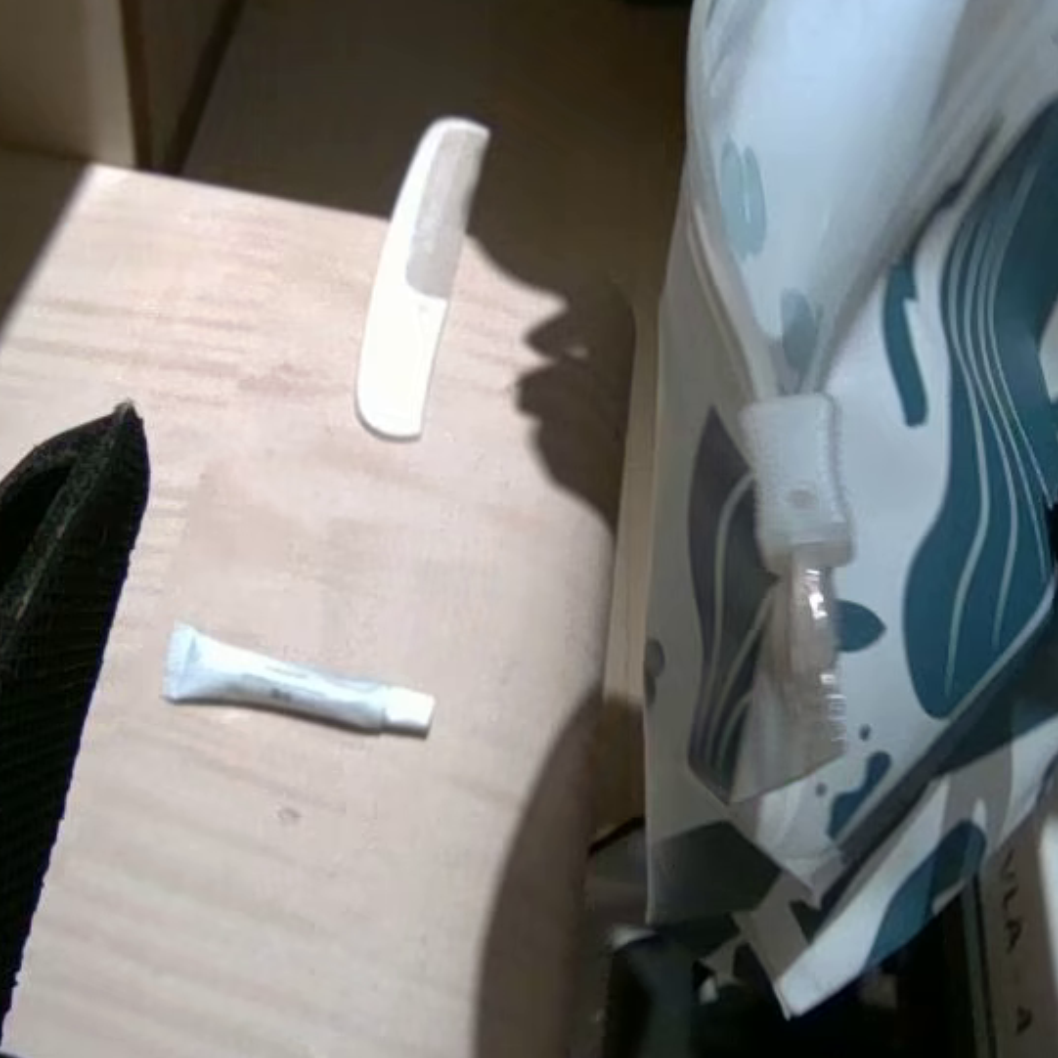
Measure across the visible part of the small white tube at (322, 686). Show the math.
True span ≈ 7.2 cm
Edge pixels: (166, 661), (433, 704)
Span in pixels = √((433 - 166)² + (704 - 661)²) = 270 px
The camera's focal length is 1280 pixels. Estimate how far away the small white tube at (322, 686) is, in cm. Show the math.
Distance = focal length · true span / span in pixels = 1280 · 7.2 / 270 = 34.1 cm
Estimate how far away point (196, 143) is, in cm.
159.0
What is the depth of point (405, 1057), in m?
0.295
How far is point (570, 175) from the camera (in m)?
1.701
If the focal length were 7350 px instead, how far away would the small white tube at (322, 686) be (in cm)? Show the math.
Distance = focal length · true span / span in pixels = 7350 · 7.2 / 270 = 196.0 cm
